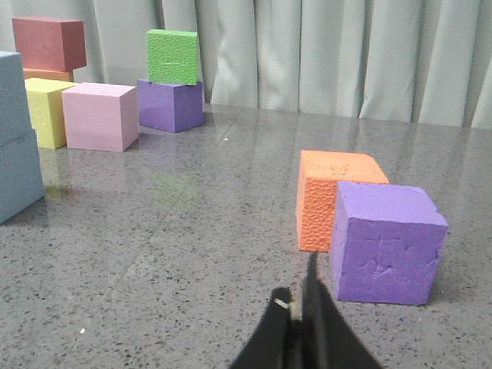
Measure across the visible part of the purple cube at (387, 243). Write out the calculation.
Actual span ≈ 7.8 cm
Edge pixels: (383, 301), (393, 185)
Span in pixels = √((393 - 383)² + (301 - 185)²) = 116 px
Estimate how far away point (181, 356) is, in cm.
23.1
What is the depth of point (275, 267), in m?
0.315
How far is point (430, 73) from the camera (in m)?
0.735
